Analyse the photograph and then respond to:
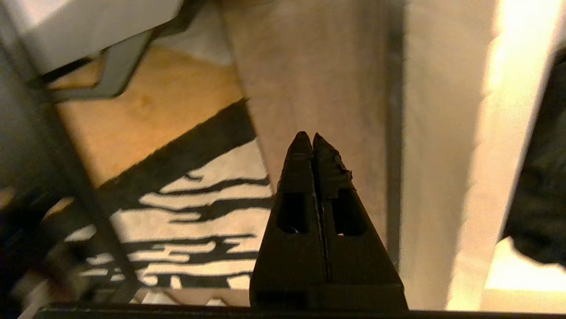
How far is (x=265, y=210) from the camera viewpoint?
0.69 meters

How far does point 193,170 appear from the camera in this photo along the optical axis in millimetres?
648

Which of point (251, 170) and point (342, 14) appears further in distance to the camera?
point (251, 170)

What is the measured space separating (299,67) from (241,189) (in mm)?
311

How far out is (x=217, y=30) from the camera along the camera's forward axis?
1.614ft

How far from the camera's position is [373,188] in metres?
0.62

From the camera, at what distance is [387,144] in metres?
0.57

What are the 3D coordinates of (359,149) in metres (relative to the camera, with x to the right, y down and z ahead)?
(0.153, -0.024, 0.581)

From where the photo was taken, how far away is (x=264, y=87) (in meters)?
0.54

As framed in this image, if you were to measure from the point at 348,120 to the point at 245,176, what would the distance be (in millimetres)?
260

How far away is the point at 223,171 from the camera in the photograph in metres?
0.64

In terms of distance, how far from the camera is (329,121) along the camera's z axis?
21.91 inches

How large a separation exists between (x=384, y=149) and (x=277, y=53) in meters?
0.28

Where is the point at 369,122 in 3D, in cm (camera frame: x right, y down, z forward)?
(16.3, -7.6, 54.8)

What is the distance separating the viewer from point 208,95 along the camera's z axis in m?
0.55

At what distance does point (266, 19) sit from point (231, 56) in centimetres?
8.8

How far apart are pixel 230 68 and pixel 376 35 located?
262 mm

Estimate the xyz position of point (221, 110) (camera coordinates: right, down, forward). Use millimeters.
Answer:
(-126, -102, 570)

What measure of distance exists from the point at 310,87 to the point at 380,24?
0.503ft
